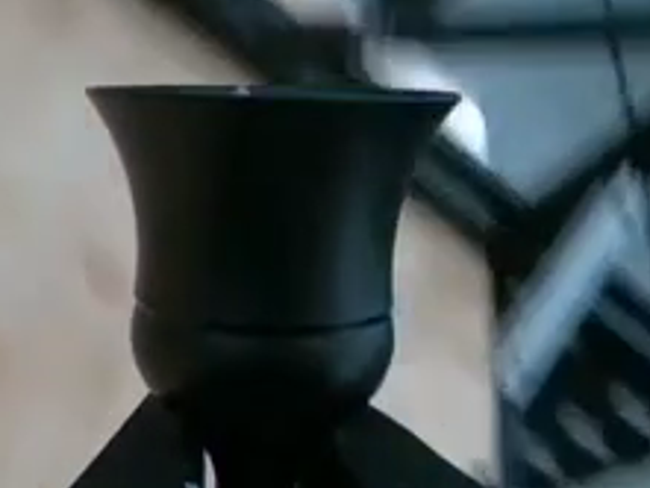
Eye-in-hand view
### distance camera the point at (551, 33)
~594 mm

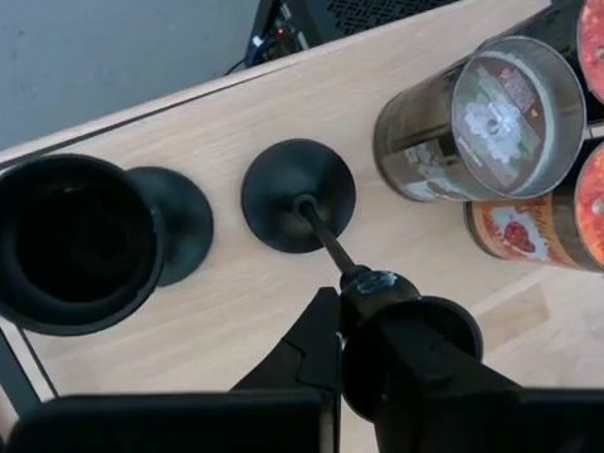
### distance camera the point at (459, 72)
~186 mm

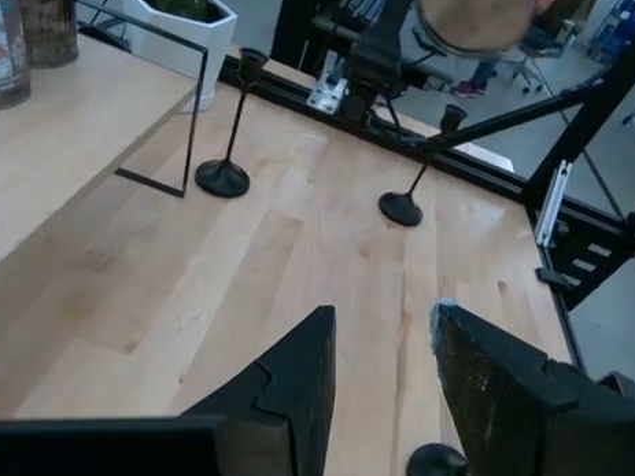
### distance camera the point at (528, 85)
~4501 mm

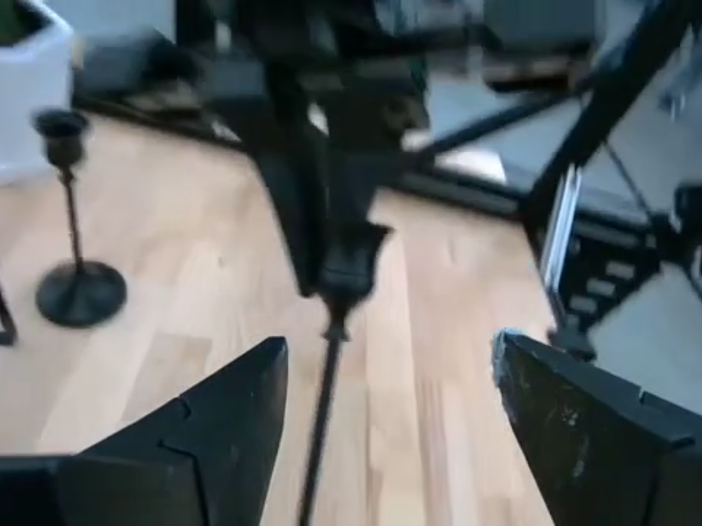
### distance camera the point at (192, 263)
~462 mm

